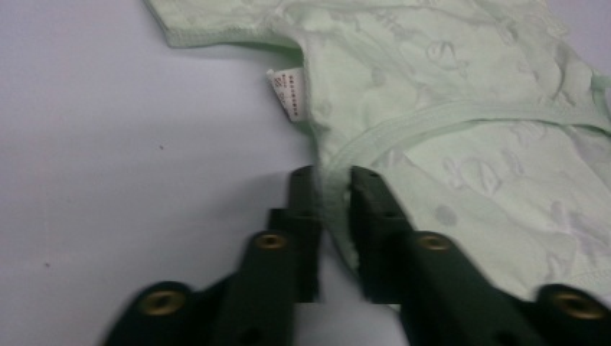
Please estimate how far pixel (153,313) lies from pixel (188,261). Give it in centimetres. 4.3 cm.
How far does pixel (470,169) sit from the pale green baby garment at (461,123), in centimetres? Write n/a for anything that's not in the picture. 3.0 cm.
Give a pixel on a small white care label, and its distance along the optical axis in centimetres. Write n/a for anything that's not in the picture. (288,92), 11.5 cm
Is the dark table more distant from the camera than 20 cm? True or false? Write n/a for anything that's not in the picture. n/a
